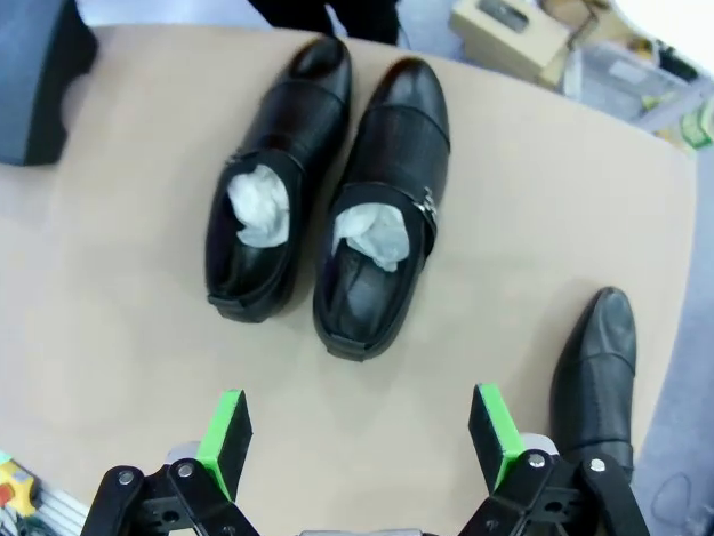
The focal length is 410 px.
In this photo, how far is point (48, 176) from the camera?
0.40 m

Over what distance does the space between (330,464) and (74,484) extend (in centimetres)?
33.2

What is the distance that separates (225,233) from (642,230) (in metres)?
0.41

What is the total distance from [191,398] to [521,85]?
1.505 feet

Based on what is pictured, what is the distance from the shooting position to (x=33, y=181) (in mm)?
398

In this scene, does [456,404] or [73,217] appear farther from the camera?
[73,217]

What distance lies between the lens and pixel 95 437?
0.38 m

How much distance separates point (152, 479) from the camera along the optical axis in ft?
0.29

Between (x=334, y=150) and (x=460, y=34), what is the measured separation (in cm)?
111.5

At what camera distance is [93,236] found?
0.39 meters

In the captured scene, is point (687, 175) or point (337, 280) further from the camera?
point (687, 175)

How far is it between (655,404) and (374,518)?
32.4 cm

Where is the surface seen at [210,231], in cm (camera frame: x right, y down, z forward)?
(-11.1, -2.8, 30.2)

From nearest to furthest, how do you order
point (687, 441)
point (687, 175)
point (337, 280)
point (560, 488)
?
point (560, 488) → point (337, 280) → point (687, 175) → point (687, 441)

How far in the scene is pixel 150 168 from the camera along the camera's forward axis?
0.39 metres

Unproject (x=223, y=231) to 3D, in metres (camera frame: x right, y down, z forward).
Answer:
(-0.105, -0.029, 0.313)

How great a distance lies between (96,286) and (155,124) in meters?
0.19

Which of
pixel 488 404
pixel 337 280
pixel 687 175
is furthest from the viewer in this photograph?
pixel 687 175

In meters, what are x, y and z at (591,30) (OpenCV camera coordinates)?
(0.747, -0.763, 1.018)

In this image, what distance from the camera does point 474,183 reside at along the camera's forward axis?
372mm

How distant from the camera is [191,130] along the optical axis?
389mm

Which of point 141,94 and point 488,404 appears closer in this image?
point 488,404

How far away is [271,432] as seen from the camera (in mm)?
369
